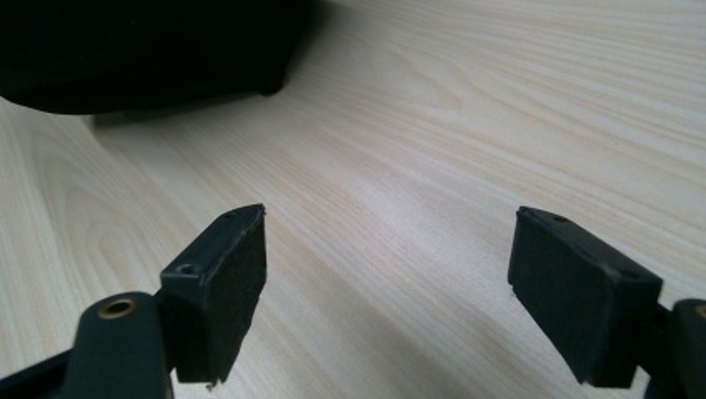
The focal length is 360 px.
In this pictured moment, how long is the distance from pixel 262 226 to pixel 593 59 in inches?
7.57

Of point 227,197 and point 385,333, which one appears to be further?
point 227,197

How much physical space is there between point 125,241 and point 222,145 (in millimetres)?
69

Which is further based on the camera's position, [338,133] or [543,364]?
[338,133]

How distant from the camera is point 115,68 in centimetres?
17.1

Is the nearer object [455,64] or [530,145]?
[530,145]

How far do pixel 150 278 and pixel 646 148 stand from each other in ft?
0.732

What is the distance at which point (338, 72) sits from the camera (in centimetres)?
22.0

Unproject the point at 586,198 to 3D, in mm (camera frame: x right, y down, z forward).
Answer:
(94, 0, 144)

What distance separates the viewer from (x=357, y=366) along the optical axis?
0.125 m

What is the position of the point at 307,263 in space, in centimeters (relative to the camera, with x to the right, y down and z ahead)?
(-1.9, 2.7, 15.2)

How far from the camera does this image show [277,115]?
20.9 centimetres

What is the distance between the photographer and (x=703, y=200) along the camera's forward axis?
5.31 inches

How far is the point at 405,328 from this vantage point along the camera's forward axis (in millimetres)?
129

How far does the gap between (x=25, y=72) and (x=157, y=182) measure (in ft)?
0.232

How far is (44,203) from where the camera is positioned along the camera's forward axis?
20.6cm

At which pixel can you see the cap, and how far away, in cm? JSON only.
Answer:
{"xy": [140, 50], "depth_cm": 16.4}

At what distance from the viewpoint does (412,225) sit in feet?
0.499
